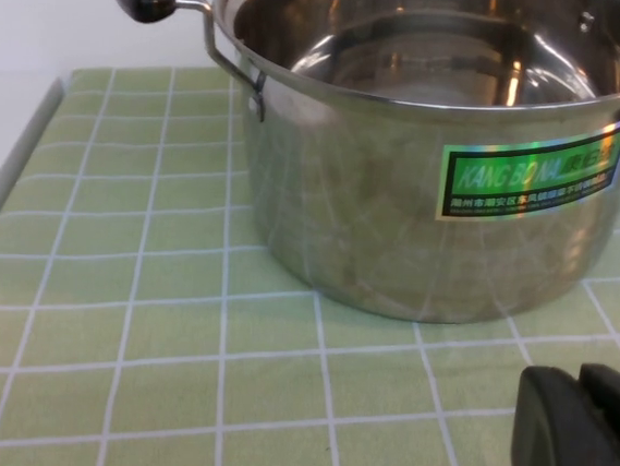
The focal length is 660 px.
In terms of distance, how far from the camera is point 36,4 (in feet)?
1.773

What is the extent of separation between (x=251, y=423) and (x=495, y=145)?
0.530 ft

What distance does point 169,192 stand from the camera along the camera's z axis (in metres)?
0.448

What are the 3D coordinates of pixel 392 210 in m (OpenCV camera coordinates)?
(0.037, -0.010, 0.293)

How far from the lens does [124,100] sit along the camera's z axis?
55.6 cm

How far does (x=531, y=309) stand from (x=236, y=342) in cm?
15.7

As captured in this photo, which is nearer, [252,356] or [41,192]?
[252,356]

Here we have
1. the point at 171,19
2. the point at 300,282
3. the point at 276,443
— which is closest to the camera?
the point at 276,443

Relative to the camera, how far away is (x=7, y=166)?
471 mm

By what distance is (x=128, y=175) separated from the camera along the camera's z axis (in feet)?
1.528

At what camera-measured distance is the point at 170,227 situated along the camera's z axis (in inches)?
16.40

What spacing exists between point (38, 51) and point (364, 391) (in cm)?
42.8

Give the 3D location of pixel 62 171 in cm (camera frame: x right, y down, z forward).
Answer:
(-17.4, -4.3, 46.9)

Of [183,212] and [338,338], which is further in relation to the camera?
[183,212]

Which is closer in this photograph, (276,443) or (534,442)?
(534,442)

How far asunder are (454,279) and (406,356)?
46 millimetres

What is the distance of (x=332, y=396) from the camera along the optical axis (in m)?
0.309

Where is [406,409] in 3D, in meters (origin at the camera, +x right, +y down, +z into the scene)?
(0.045, 0.082, 0.303)

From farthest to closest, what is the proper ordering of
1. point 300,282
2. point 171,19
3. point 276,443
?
1. point 171,19
2. point 300,282
3. point 276,443

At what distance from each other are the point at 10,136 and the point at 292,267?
0.881ft

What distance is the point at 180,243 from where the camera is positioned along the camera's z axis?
1.324ft

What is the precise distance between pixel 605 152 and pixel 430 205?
0.255 ft

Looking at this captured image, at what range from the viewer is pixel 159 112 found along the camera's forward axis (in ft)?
1.762
